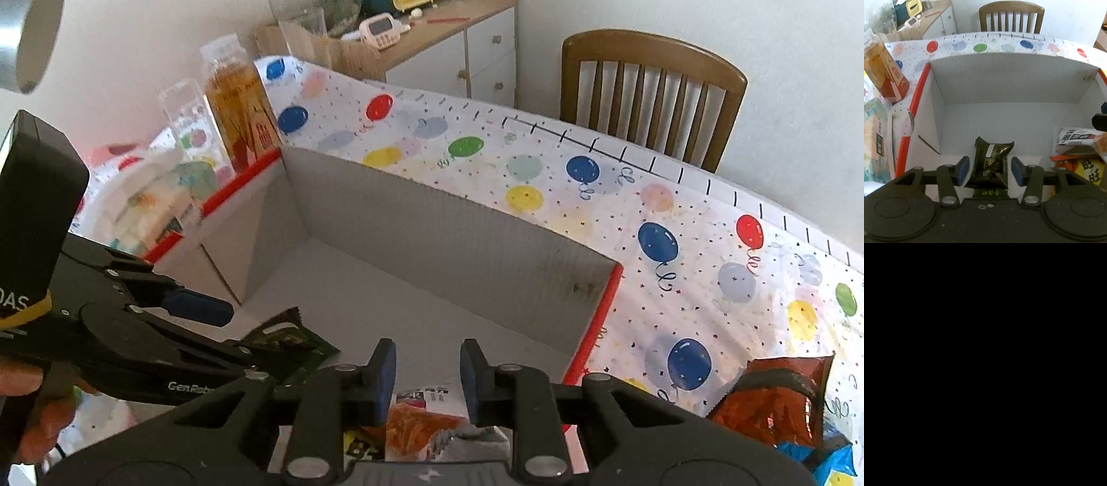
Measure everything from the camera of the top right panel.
camera range to the white cloth at (x=999, y=42):
362 millimeters
camera range to the dark snack packet at (x=991, y=159):
159 millimeters
camera range to the open cardboard box at (x=1012, y=80):
205 millimeters
camera range to the spot at (x=1097, y=81):
168 millimeters
camera range to the spot at (x=989, y=50):
343 millimeters
camera range to the spot at (x=1001, y=164):
153 millimeters
range to the spot at (x=1062, y=204):
49 millimeters
